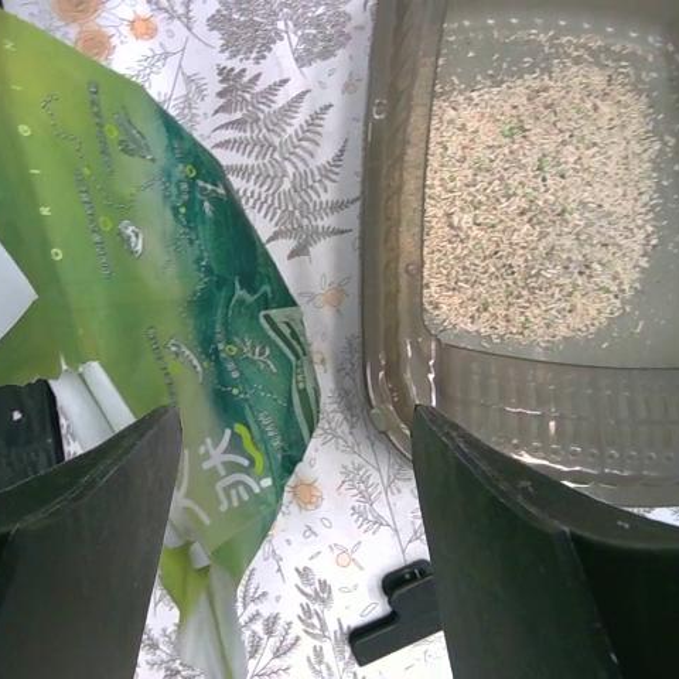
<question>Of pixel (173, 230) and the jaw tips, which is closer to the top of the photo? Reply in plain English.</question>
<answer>Pixel (173, 230) is closer to the top edge than the jaw tips.</answer>
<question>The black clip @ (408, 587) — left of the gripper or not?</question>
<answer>No.</answer>
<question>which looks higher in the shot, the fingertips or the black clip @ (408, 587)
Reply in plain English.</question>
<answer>The fingertips are higher in the shot.</answer>
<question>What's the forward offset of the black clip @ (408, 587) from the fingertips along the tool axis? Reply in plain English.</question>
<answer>That'd be 1.0 inches.</answer>
